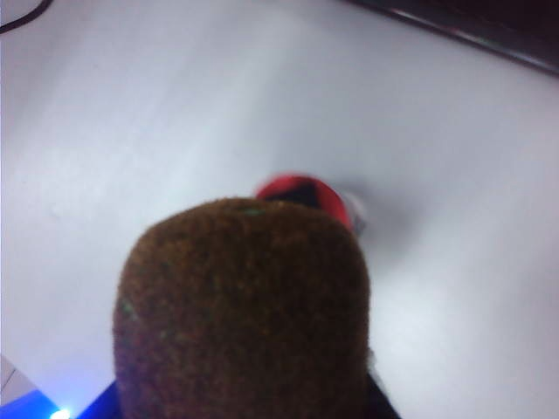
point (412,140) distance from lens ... 8.6 in.
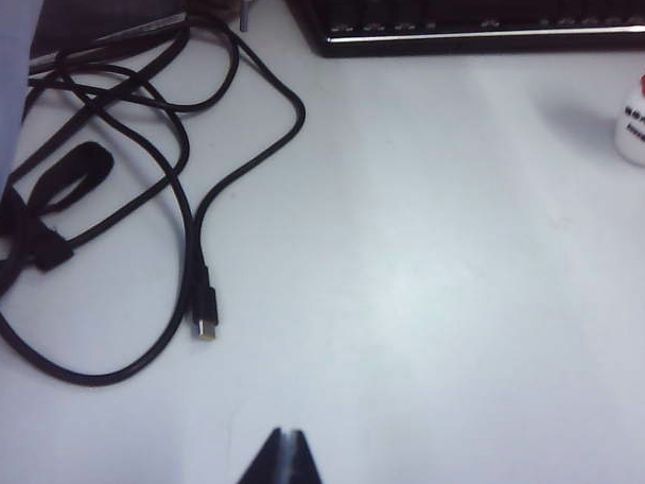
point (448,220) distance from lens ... 10.2 in.
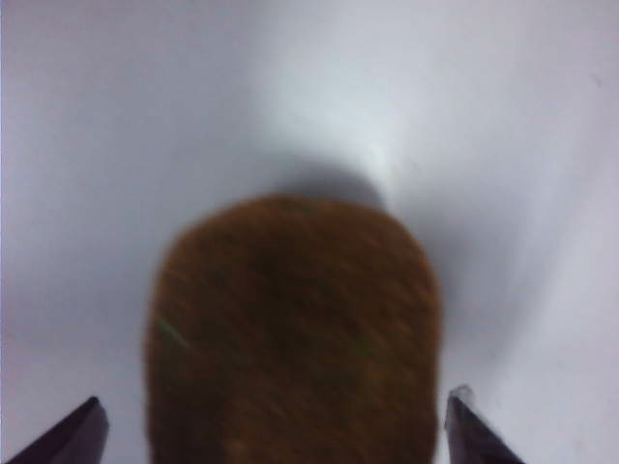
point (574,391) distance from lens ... 5.1 in.
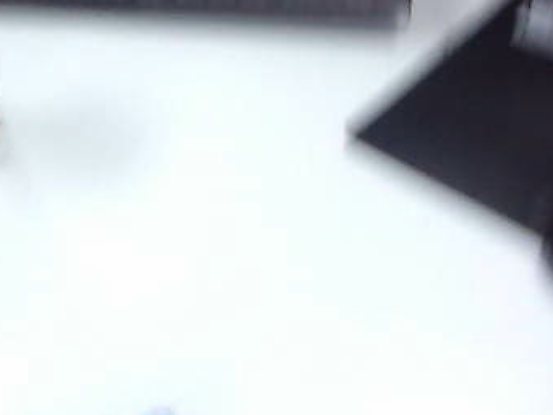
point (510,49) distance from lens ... 17.2 in.
